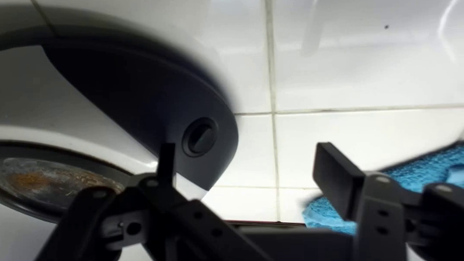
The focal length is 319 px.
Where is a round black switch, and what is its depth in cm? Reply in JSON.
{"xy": [199, 137], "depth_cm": 17.8}
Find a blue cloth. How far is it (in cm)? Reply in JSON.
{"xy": [425, 172], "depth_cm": 21.6}
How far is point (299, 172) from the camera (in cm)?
26.2
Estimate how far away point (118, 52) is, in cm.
15.1
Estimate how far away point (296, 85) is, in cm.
17.9
